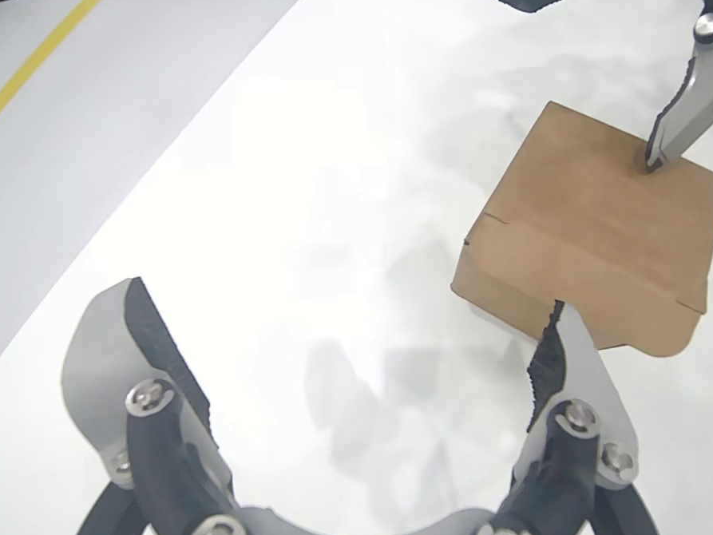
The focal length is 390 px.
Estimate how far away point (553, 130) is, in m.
0.18
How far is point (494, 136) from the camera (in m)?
0.26
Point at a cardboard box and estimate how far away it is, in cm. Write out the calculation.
Location: (575, 223)
Endpoints: (491, 195), (707, 292)
Size in the image = sqrt((707 - 491)^2 + (292 - 195)^2) = 237 px
Physical size ≈ 9.3 cm
Distance from the camera = focal length * physical size / size in the image = 390 * 9.3 / 237 = 15.3 cm
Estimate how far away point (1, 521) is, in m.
0.25
